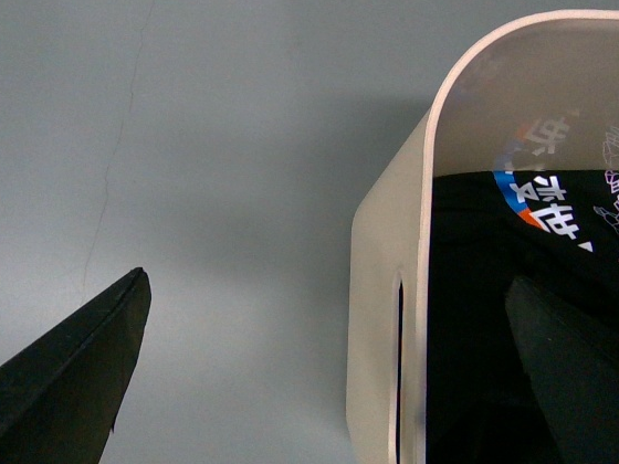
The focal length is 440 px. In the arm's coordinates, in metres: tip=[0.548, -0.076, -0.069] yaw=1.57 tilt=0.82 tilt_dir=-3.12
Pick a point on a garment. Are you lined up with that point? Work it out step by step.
Garment: pixel (504, 265)
Where the gripper would land if it went straight down: (297, 324)
Error right in the picture ≈ 0.148 m
Error up in the picture ≈ 0.041 m
Picture right, in the arm's axes = (cos(yaw), sin(yaw)) = (cos(1.57), sin(1.57)) = (0.001, 1.000)
Picture up, in the arm's axes = (-sin(yaw), cos(yaw)) = (-1.000, 0.001)
Move = error right × picture right + error up × picture up = 0.148 × (0.001, 1.000) + 0.041 × (-1.000, 0.001) = (-0.041, 0.148) m
Goal = tip + move = (0.548, -0.076) + (-0.041, 0.148) = (0.507, 0.072) m
Distance to move = √((-0.041)² + 0.148²) = 0.154 m
Lined up (within 0.02 m)? 0.154 ≥ 0.02, so no
